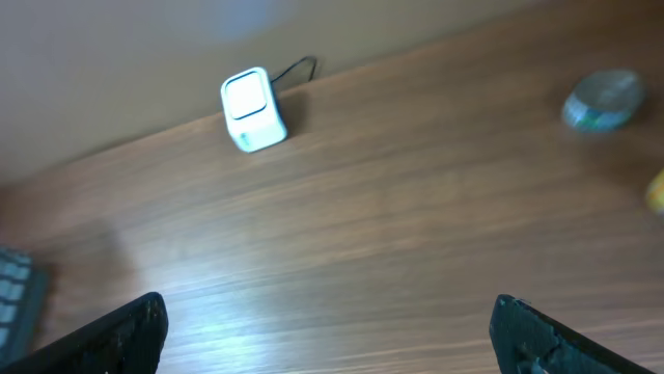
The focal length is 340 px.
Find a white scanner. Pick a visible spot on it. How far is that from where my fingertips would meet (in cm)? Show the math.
Where the fingertips would meet: pixel (328, 309), depth ≈ 9.5 cm
White scanner: pixel (254, 124), depth ≈ 57.2 cm
Ahead = object depth − fingertip depth = 57.2 − 9.5 = 47.7 cm
Right of the fingertips ≈ -12.6 cm
Down from the fingertips ≈ -14.0 cm
Total distance = √(ahead² + right² + down²) = √(47.7² + (-12.6)² + (-14.0)²) = 51.3 cm
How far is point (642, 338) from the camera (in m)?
0.317
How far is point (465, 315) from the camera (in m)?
0.374
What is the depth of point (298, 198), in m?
0.533
